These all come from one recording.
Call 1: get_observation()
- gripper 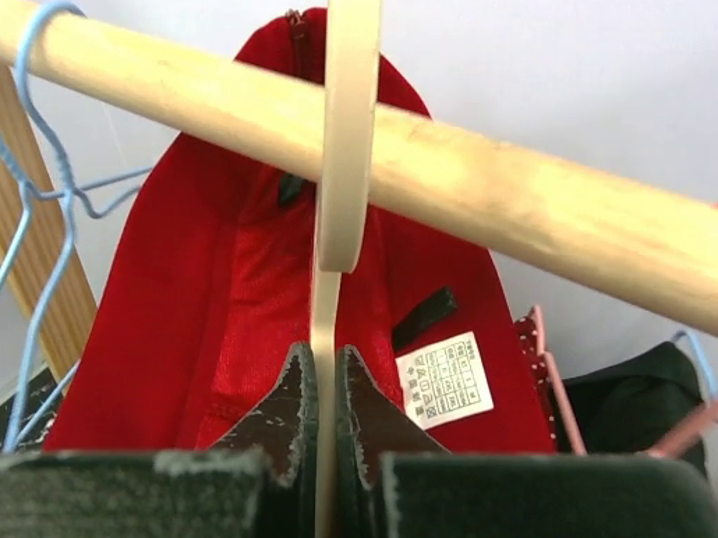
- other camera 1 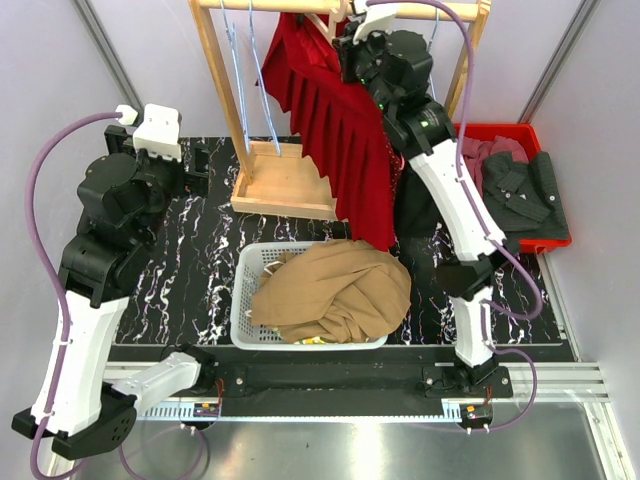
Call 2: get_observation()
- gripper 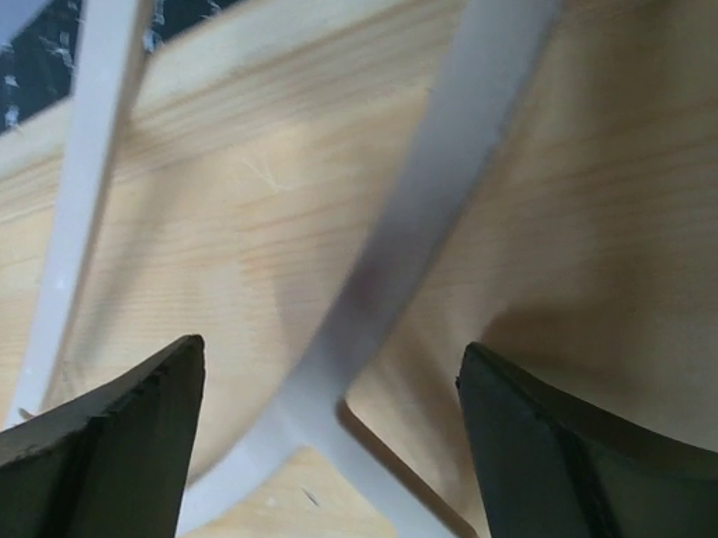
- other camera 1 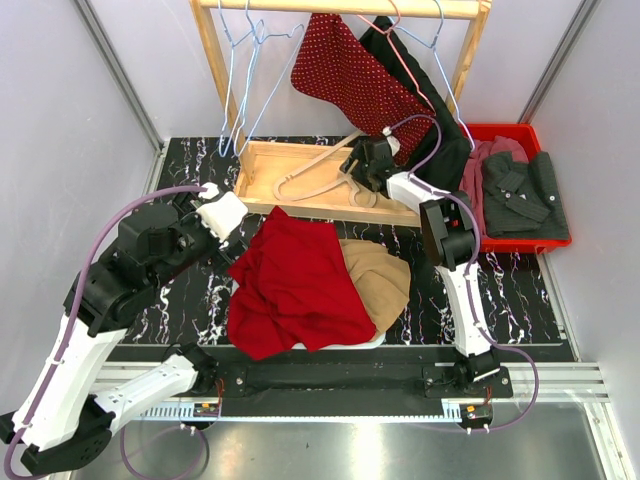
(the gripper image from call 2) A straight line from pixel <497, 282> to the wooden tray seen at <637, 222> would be 37mm long.
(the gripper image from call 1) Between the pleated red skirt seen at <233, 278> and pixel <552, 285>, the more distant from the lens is pixel <552, 285>.
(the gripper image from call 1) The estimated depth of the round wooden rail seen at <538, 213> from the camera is 132mm.
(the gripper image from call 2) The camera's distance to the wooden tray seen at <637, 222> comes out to 129mm.
